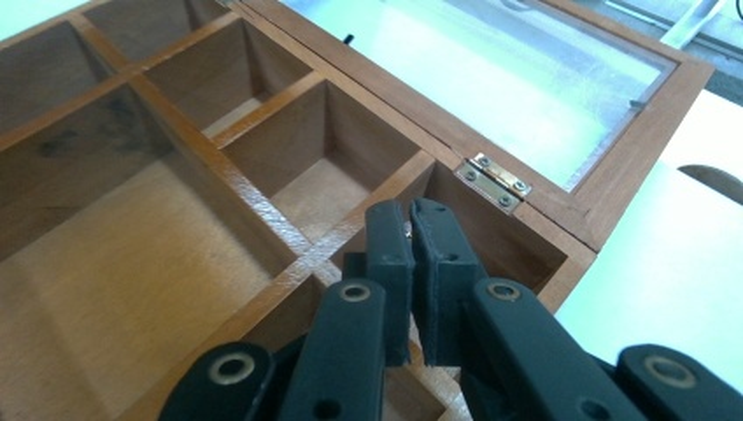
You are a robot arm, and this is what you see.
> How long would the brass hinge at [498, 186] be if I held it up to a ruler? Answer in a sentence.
I'd guess 2.5 centimeters.
